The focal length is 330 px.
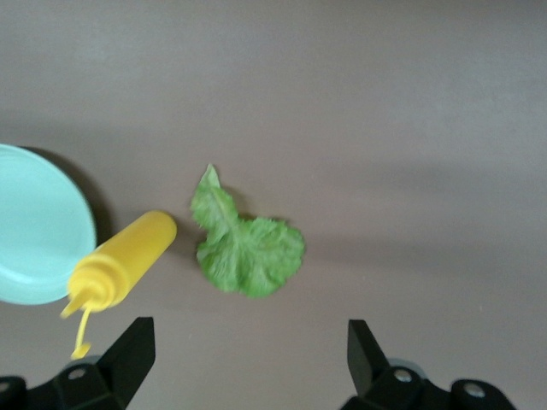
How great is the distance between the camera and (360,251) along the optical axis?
0.40m

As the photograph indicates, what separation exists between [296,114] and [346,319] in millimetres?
264

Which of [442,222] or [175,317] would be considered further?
[175,317]

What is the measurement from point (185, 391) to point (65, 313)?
29.3 cm

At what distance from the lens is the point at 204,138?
1.208 feet

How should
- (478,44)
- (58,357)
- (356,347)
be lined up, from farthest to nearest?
(58,357) > (478,44) > (356,347)

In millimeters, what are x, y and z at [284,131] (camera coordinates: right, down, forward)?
(9, -82, 363)

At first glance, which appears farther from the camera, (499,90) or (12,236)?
(12,236)

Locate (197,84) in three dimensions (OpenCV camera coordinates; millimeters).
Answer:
(-84, -131, 353)

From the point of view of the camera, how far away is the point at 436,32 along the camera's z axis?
0.33 m

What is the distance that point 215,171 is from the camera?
0.38 metres

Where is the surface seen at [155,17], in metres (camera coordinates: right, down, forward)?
(-0.123, -0.194, 0.336)

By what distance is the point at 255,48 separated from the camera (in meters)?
0.34

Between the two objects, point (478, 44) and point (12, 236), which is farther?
point (12, 236)

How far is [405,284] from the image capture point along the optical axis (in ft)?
1.34

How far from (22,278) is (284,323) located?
13.35 inches

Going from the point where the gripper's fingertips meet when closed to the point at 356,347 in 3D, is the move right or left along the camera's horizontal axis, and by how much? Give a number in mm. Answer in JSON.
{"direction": "right", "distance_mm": 43}

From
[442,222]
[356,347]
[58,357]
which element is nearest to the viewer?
[356,347]

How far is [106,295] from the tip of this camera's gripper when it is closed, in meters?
0.15

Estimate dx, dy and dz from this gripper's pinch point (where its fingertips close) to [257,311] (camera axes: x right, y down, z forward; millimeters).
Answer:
(-12, 76, 264)

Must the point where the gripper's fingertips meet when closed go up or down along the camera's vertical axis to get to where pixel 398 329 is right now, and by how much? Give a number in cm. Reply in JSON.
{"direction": "down", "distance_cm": 10.0}

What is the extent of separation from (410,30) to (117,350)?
0.37m

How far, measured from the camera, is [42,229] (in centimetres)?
40.1

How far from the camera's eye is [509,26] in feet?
1.07

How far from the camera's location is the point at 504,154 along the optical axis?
360 mm

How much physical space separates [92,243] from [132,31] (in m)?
0.24

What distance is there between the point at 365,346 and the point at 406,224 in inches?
11.50
